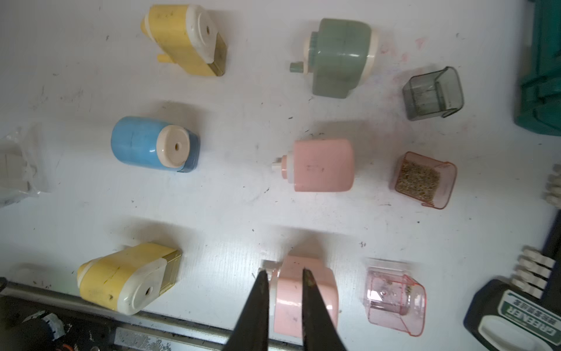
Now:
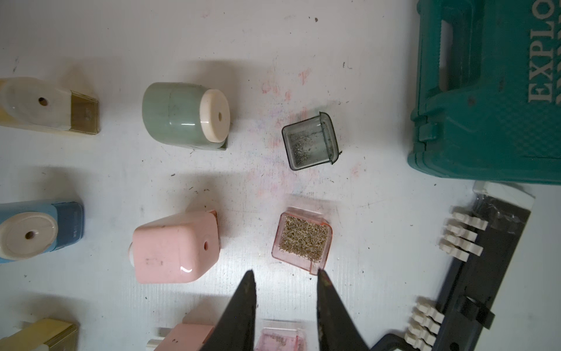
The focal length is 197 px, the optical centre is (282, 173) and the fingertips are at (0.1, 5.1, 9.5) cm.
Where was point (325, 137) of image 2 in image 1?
[438, 95]
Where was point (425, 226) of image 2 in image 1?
[529, 181]
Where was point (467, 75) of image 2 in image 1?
out of view
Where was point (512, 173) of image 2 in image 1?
out of view
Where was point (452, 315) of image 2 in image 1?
out of view
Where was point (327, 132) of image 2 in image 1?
[440, 90]
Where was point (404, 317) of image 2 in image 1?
[509, 265]
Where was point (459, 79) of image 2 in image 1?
out of view
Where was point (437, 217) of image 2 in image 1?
[541, 173]
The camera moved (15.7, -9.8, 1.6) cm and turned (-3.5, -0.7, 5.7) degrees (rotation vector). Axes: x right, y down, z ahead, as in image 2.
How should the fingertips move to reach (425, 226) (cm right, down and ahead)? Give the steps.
Match in image 1: (529, 181)
Lens distortion: small
Corrected for the turn = (529, 181) rotated by (3.5, 0.7, -5.7) degrees = (535, 144)
Parallax in x = 535 - 425 = 110 px
Pixels from centre = 535 - 282 = 253 px
Depth = (focal length · move right - pixels from centre · move ahead) / parallax = (197 · 15.7 - 253 · 1.6) / 110 = (3092.9 - 404.8) / 110 = 2688.1 / 110 = 24.4 cm
Right of the camera ≈ 17.7 cm
Down from the camera ≈ 6.2 cm
Offset = (right, down, depth) - fingertips = (17.7, 6.2, 24.4) - (0.1, 5.1, 9.5) = (17.6, 1.1, 14.9) cm
If I closed now, would that point be between the fingertips? no
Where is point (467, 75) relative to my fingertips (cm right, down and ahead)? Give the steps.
Match in image 1: out of view, so can't triangulate
Depth ≈ 19.7 cm
Right of the camera ≈ 18.6 cm
Down from the camera ≈ -9.1 cm
Offset = (right, down, depth) - fingertips = (18.6, -9.1, 19.7) - (0.1, 5.1, 9.5) = (18.5, -14.2, 10.2) cm
If I closed now, would that point be between the fingertips? no
